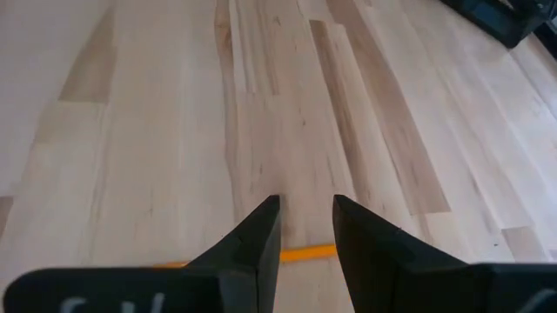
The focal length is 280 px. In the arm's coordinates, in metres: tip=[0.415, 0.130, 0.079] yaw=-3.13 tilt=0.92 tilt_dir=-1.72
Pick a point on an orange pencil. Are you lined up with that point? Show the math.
Orange pencil: pixel (304, 253)
Where the gripper would land if lowered straight down: (274, 253)
Error right in the image ≈ 0.020 m
Error up in the image ≈ 0.001 m
Image right, in the arm's axes = (cos(yaw), sin(yaw)) = (cos(-3.13), sin(-3.13)) = (-1.000, -0.012)
Image up, in the arm's axes = (-sin(yaw), cos(yaw)) = (0.012, -1.000)
Move = error right × image right + error up × image up = 0.020 × (-1.000, -0.012) + 0.001 × (0.012, -1.000) = (-0.020, -0.001) m
New position = tip + move = (0.415, 0.130) + (-0.020, -0.001) = (0.395, 0.129) m
Distance to move = √((-0.020)² + (-0.001)²) = 0.02002 m
Lined up (within 0.02 m)? 0.02002 ≥ 0.02, so no
